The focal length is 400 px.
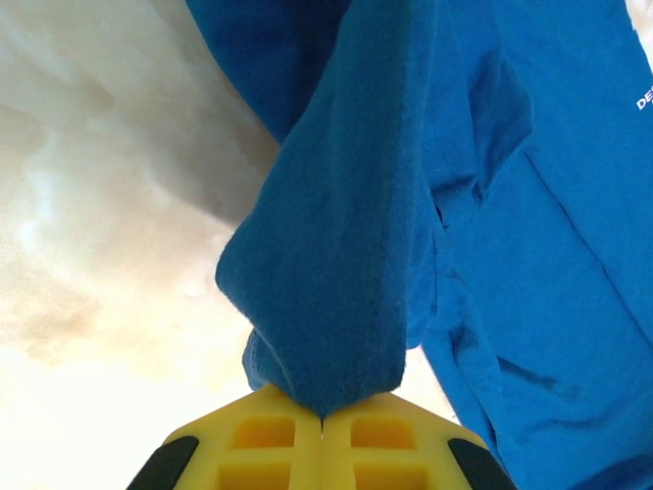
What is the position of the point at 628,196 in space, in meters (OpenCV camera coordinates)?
(0.228, -0.038, 0.294)

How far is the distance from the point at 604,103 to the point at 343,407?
0.288m

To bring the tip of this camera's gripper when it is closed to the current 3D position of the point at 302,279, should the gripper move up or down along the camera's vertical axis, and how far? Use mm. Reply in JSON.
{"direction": "up", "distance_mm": 28}

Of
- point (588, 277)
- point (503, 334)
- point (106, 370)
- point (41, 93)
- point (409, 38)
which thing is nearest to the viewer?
point (409, 38)

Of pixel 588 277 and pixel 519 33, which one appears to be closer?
pixel 519 33

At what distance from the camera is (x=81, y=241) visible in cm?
14.5

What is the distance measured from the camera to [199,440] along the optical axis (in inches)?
2.48

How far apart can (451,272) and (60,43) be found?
0.186 meters

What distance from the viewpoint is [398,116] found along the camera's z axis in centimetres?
7.5

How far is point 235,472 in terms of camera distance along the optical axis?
5.9 centimetres

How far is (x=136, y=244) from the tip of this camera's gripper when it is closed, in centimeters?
10.0

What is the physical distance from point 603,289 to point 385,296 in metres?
0.308

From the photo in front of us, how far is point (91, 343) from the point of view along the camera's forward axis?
0.151 m

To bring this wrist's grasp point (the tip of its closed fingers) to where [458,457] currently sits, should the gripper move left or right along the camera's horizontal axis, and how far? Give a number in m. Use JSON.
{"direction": "right", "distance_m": 0.020}

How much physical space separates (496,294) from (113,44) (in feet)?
0.746

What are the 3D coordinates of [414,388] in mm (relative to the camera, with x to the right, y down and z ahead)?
(55, 81, 232)

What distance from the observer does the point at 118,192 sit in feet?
0.489

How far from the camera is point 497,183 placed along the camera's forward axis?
0.692ft

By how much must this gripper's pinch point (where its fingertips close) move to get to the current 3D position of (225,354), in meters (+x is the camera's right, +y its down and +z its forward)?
(-0.042, 0.013, 0.083)

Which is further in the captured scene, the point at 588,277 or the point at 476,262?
the point at 588,277

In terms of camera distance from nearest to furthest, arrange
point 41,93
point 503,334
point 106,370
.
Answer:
point 41,93
point 106,370
point 503,334

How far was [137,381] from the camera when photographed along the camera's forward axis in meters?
0.161

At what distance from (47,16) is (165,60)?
3.8cm

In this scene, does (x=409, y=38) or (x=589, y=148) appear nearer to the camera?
(x=409, y=38)

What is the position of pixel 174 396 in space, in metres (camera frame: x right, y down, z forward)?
(-0.061, 0.062, 0.168)

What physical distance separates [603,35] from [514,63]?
0.266 ft

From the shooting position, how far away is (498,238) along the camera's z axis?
23.3 centimetres
